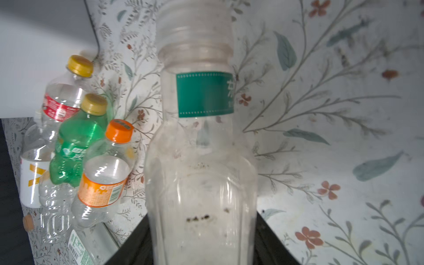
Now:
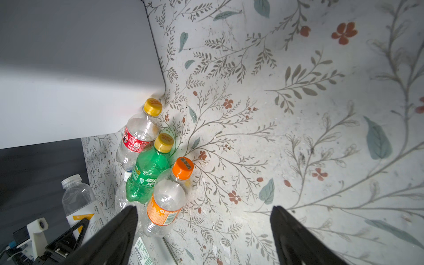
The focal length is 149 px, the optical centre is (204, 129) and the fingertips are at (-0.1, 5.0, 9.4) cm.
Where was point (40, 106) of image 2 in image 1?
out of view
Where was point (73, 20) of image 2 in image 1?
out of view
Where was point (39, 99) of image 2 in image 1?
out of view
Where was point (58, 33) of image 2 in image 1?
out of view
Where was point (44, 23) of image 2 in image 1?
out of view
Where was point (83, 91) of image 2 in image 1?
out of view
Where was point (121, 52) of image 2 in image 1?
out of view
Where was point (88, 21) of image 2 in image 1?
out of view
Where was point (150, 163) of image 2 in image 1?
[76, 128]
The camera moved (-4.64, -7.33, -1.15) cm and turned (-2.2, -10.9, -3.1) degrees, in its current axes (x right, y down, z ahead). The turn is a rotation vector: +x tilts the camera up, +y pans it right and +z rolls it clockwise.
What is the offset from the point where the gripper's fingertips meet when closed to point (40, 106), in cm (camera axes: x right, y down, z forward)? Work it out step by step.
Same point in image 1: out of view, so can't triangulate
Depth ≈ 19.2 cm
Right of the camera ≈ -21.3 cm
Down from the camera ≈ -2.8 cm
From the fingertips = (right, down, depth) - fingertips = (-21.3, -2.8, 19.2) - (-0.1, 5.0, 9.4) = (-21.2, -7.8, 9.8) cm
Is that point where the fingertips would close? no
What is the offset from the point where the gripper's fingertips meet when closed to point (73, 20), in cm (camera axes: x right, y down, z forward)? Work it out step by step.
Same point in image 1: out of view, so can't triangulate
Depth ≈ 19.0 cm
Right of the camera ≈ -16.8 cm
Down from the camera ≈ -13.0 cm
From the fingertips = (right, down, depth) - fingertips = (-16.8, -13.0, 19.0) - (-0.1, 5.0, 9.4) = (-16.7, -18.0, 9.6) cm
Is that point where the fingertips would close? no
